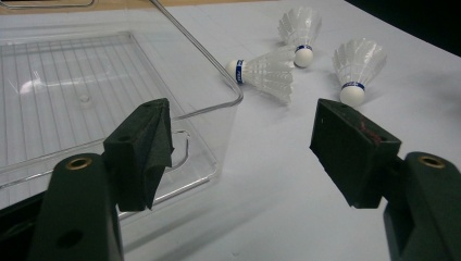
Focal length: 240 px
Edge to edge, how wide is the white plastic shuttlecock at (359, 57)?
Approx. 0.05 metres.
